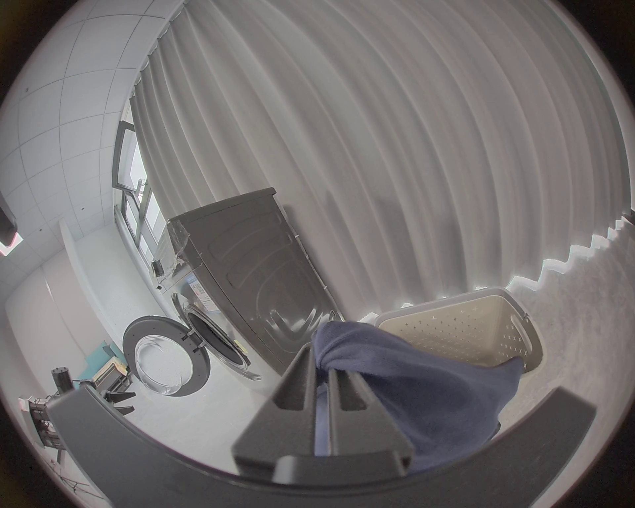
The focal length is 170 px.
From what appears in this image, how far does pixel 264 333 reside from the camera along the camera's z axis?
0.417 meters

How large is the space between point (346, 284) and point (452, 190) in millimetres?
646

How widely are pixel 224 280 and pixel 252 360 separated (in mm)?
265

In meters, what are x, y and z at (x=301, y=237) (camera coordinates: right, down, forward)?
(-0.079, -0.073, 0.793)

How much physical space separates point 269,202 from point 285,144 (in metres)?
0.340

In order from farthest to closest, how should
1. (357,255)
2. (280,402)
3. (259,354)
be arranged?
(357,255), (259,354), (280,402)

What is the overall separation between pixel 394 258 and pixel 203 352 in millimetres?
1012

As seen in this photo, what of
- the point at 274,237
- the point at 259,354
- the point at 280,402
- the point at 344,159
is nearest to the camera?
the point at 280,402

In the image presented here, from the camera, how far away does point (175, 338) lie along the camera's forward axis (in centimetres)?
57.6

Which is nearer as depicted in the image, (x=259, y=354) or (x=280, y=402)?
(x=280, y=402)

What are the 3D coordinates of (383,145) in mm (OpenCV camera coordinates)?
(228, -378, 516)

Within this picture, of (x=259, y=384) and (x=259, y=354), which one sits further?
(x=259, y=384)

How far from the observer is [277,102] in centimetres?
55.2

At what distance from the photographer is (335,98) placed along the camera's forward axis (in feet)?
1.702

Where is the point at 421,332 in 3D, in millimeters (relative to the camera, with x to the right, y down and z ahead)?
(311, 238, 443)

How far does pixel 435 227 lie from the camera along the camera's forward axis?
0.619 m

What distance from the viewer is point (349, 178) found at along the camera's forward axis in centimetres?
66.6

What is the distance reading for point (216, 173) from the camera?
2.719 ft

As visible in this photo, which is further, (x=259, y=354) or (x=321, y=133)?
(x=321, y=133)

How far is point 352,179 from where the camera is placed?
67.1 centimetres

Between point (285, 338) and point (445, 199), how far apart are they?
72.3 centimetres

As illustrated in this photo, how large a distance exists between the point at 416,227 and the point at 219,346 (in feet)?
3.218

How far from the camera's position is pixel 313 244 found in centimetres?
81.3
